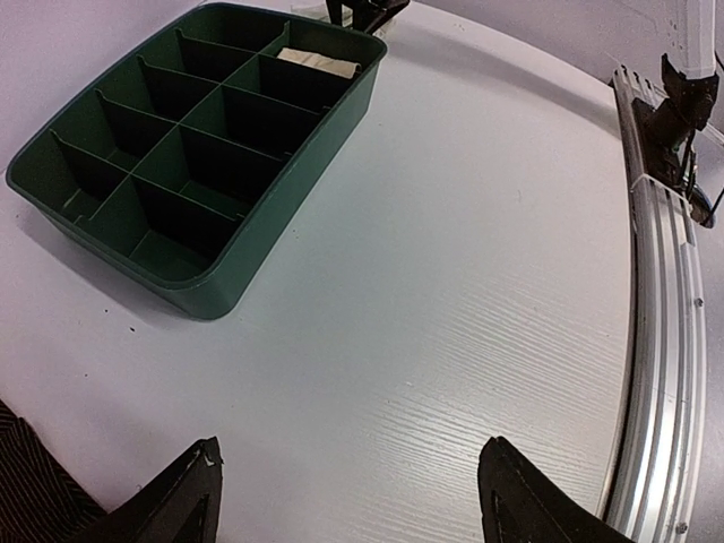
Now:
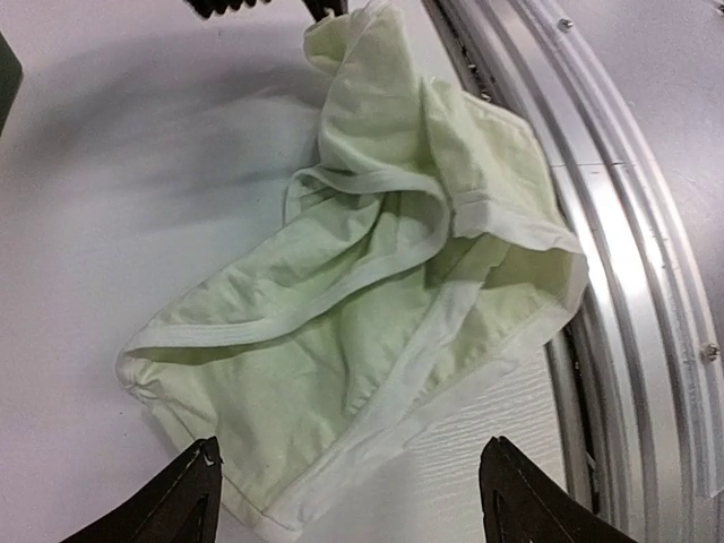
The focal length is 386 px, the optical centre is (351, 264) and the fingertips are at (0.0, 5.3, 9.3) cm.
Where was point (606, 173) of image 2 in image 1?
[675, 405]
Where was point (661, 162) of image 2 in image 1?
[707, 412]
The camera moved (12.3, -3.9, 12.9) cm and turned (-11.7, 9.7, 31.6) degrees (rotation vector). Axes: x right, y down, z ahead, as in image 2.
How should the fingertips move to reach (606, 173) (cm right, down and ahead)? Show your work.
Match in image 1: (675, 405)
Lens distortion: too large to triangulate
Estimated depth ≈ 18.2 cm
Right of the camera ≈ 14.5 cm
Down from the camera ≈ -5.2 cm
From the fingertips = (right, down, depth) - fingertips = (14.5, -5.2, 18.2) - (0.0, 5.3, 9.3) = (14.5, -10.5, 8.9) cm
Between the fingers? no
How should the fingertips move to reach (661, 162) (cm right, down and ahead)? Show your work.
Match in image 1: (707, 412)
Lens distortion: too large to triangulate
Estimated depth ≈ 18.7 cm
Right of the camera ≈ 20.0 cm
Down from the camera ≈ -6.6 cm
From the fingertips = (right, down, depth) - fingertips = (20.0, -6.6, 18.7) - (0.0, 5.3, 9.3) = (20.0, -11.9, 9.4) cm
Between the fingers? no
